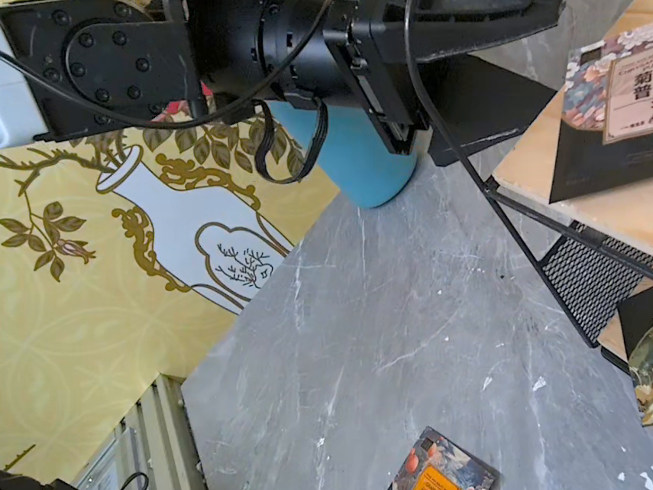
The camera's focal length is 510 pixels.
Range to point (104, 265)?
~69.8 cm
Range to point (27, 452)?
~74.2 cm
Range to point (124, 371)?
~75.0 cm
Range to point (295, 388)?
~53.2 cm
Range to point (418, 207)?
~55.5 cm
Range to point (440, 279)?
~46.6 cm
